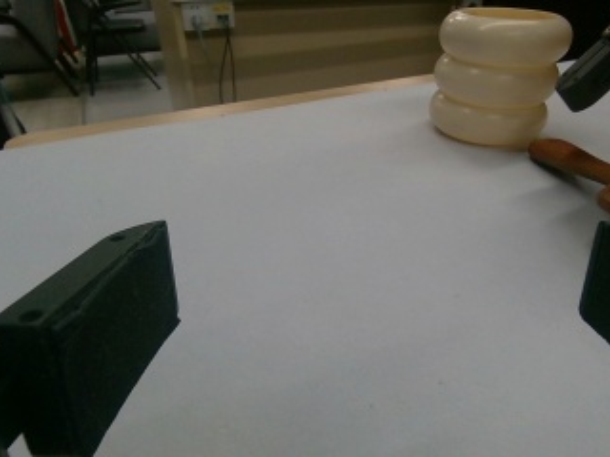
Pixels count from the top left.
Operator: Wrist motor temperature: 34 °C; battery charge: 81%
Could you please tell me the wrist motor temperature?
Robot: 34 °C
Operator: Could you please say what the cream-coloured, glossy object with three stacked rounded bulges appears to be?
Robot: It appears to be a ribbed container, such as a cup or pot, though it could also be a stack of rings.
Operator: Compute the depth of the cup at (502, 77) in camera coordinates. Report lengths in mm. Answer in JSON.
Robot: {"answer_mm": 311}
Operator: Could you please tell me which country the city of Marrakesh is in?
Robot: Marrakesh is in Morocco.
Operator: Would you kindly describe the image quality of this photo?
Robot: Somewhat soft and grainy, with dim indoor lighting.
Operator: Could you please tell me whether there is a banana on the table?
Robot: No, there is no banana on the table.
